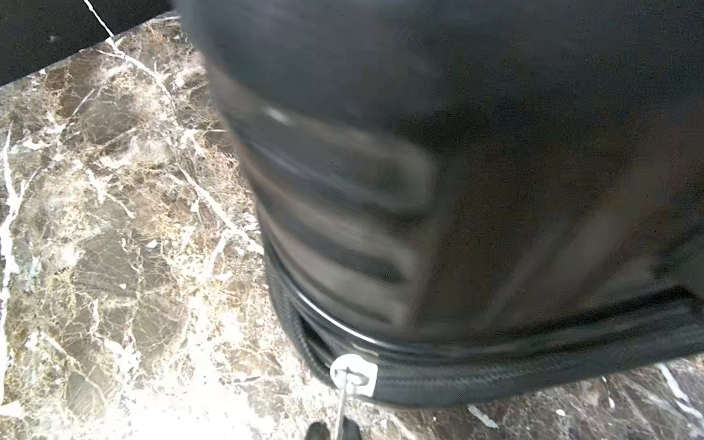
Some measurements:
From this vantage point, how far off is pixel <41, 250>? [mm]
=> 246 millimetres
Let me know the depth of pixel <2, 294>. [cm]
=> 22.4 centimetres
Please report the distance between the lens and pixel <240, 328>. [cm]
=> 21.0 centimetres
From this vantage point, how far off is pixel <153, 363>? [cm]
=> 19.8 centimetres
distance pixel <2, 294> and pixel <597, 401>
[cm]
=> 41.5 centimetres
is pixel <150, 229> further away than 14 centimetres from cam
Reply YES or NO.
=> YES
